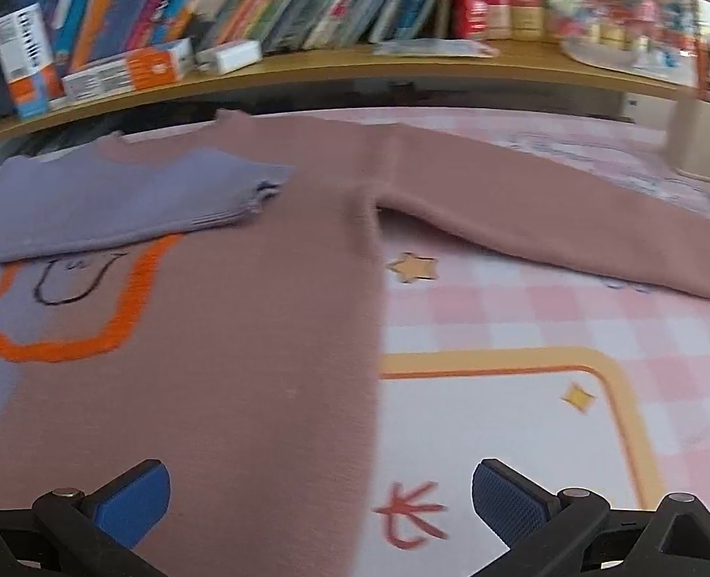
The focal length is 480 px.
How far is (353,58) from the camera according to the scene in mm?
466

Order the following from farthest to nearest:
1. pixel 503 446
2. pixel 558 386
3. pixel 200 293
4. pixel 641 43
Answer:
pixel 641 43 → pixel 200 293 → pixel 558 386 → pixel 503 446

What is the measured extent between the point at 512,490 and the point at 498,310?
144 millimetres

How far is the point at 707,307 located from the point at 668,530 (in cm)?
22.4

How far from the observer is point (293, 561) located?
0.138 m

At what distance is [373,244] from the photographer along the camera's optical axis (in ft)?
0.836

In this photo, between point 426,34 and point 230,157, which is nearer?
point 230,157

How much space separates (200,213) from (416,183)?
14.2cm

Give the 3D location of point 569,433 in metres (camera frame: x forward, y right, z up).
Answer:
(0.180, 0.090, -0.057)

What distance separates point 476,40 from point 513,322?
15.30 inches

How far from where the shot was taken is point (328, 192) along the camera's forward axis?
307mm

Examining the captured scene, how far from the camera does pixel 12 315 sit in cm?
24.8

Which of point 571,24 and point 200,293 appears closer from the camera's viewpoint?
point 200,293

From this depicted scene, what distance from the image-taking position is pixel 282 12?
0.470 metres

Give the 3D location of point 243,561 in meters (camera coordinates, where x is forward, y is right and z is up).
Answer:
(0.140, -0.036, -0.090)

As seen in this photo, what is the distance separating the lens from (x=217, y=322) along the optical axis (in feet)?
0.751

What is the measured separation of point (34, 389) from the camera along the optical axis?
0.667 feet

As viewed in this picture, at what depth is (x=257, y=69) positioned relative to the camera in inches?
18.51

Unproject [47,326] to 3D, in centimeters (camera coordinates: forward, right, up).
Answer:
(23.9, -17.6, -1.7)

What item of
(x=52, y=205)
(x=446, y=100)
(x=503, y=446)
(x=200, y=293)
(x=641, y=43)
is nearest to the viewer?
(x=503, y=446)

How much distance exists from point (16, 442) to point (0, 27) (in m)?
0.512

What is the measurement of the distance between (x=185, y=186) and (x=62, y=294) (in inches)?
4.53

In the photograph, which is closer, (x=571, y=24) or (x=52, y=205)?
(x=52, y=205)
